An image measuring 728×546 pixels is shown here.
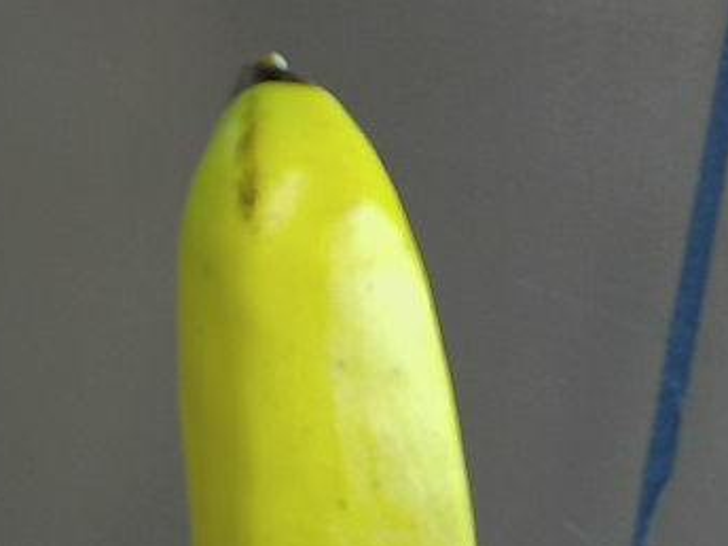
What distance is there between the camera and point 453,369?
39.9 cm

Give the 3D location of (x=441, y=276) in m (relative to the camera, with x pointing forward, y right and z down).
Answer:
(0.407, 0.031, 0.001)

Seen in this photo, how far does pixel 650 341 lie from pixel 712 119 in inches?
3.78

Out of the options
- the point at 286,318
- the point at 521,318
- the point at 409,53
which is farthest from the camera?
the point at 409,53

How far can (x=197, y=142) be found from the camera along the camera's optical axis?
42.4cm

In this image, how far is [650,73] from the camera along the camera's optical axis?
42.1 cm

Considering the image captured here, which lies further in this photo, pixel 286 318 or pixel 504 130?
pixel 504 130

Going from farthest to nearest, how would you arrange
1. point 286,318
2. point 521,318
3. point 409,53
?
point 409,53 → point 521,318 → point 286,318

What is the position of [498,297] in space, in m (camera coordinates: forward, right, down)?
(0.404, 0.053, 0.009)

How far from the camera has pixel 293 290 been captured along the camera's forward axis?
0.11m

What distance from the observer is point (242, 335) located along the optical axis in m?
0.11

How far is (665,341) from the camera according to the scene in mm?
398

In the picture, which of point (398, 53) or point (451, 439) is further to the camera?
point (398, 53)

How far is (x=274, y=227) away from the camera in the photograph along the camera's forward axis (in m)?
0.11

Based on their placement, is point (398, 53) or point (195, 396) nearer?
point (195, 396)

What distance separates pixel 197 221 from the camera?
118 millimetres

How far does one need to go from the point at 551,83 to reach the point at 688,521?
7.09 inches

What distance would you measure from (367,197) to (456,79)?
31.7 centimetres

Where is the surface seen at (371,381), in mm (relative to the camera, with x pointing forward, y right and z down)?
(109, 1, 12)

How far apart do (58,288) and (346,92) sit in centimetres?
15.2

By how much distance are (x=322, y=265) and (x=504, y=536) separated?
297 mm

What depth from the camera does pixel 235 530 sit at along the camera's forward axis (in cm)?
10.8

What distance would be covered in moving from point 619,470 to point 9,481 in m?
0.24
